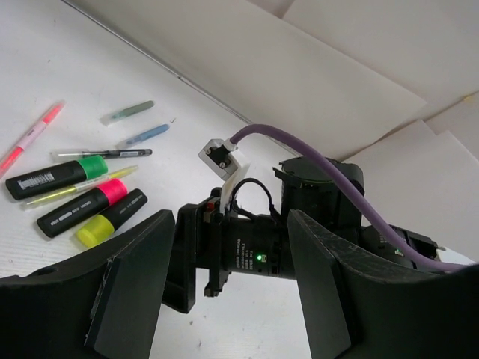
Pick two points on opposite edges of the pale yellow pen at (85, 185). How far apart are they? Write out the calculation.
Actual size ≈ 15.0 cm
Edge pixels: (21, 206), (136, 169)
Apparent size = √((136 − 21)² + (206 − 169)²) = 121 px
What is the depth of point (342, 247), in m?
0.093
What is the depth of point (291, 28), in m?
0.620
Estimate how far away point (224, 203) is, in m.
0.280
